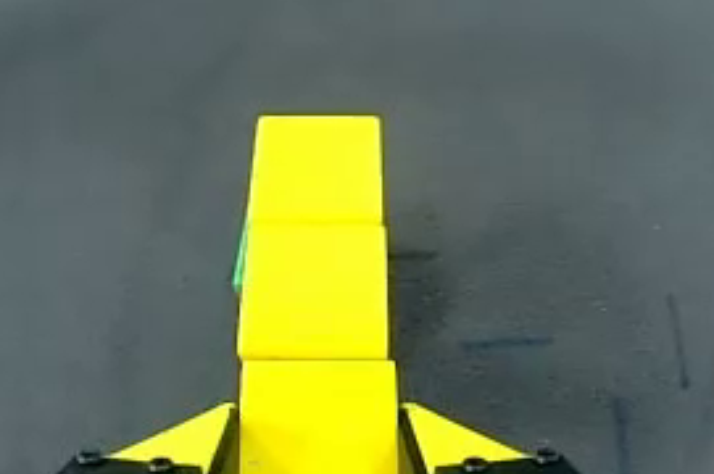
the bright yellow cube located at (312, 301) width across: 0.029 metres
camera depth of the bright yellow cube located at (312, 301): 0.110 metres
